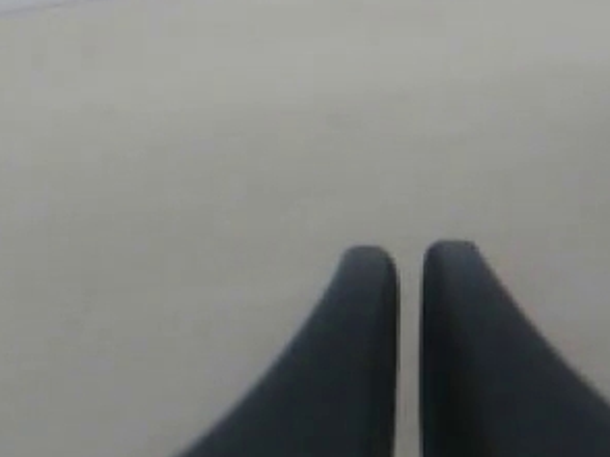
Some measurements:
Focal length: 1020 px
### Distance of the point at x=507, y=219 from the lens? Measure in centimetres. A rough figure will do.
Its depth is about 43 cm.

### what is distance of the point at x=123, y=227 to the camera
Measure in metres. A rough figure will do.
I'd estimate 0.50 m.

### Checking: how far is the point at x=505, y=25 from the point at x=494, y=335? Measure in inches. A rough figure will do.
Estimated: 20 in.

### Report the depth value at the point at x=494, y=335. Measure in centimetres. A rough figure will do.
Its depth is about 9 cm.

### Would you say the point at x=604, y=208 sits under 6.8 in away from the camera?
no

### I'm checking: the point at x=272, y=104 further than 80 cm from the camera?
no

